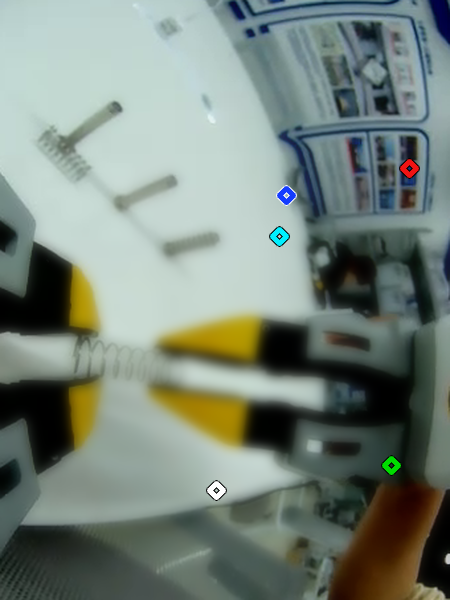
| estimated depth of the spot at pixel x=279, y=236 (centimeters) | 77 |
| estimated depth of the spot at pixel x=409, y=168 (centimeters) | 183 |
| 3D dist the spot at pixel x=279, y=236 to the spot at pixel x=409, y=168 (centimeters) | 202 |
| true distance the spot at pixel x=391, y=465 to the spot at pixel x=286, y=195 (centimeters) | 100 |
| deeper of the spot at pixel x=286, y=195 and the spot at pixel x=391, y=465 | spot at pixel x=286, y=195 |
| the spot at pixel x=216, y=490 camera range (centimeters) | 31 |
